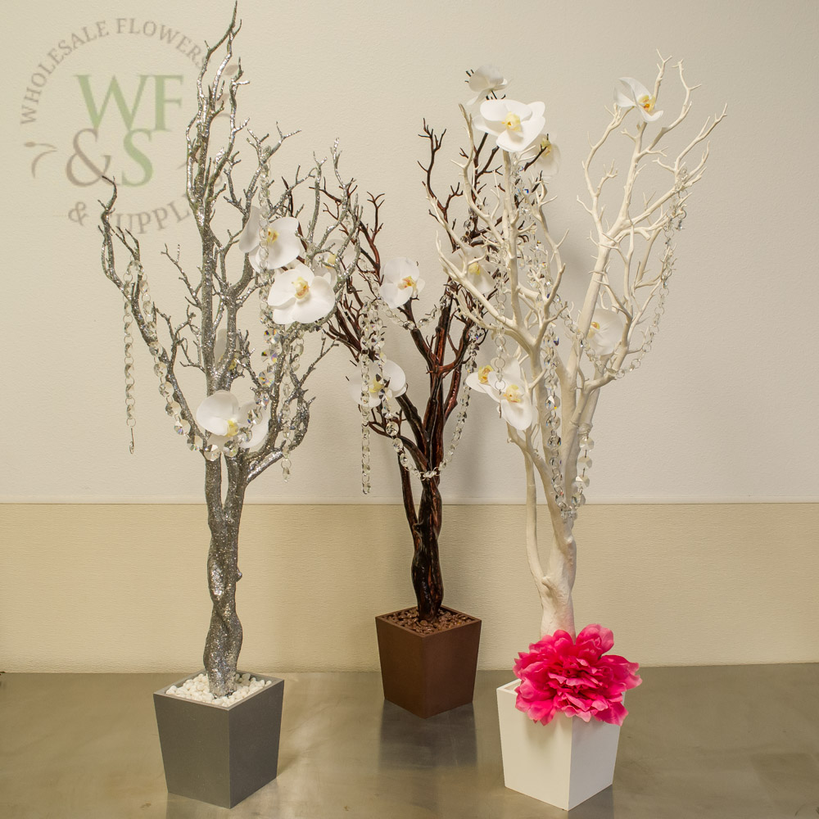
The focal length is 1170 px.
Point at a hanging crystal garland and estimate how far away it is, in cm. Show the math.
Position in the image: (128, 358)
Opposite edges: (128, 264), (132, 454)
Apparent size = √((132 - 128)² + (454 - 264)²) = 190 px
Actual size ≈ 22.7 cm
Depth = focal length × actual size / apparent size = 1170 × 22.7 / 190 = 139.8 cm
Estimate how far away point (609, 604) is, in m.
1.814
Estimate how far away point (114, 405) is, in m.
1.778
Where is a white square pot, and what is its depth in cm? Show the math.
Position in the image: (555, 753)
Opposite edges: (501, 727), (611, 781)
Apparent size = √((611 - 501)² + (781 - 727)²) = 123 px
Actual size ≈ 14.7 cm
Depth = focal length × actual size / apparent size = 1170 × 14.7 / 123 = 139.8 cm
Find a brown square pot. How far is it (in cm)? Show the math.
Position in the image: (428, 665)
Opposite edges: (381, 661), (476, 669)
Apparent size = √((476 - 381)² + (669 - 661)²) = 95 px
Actual size ≈ 13.3 cm
Depth = focal length × actual size / apparent size = 1170 × 13.3 / 95 = 163.8 cm
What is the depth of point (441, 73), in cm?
176.3
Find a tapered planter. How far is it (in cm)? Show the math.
Position in the image: (219, 743)
Opposite edges: (164, 761), (280, 725)
Apparent size = √((280 - 164)² + (761 - 725)²) = 121 px
Actual size ≈ 14.5 cm
Depth = focal length × actual size / apparent size = 1170 × 14.5 / 121 = 140.2 cm
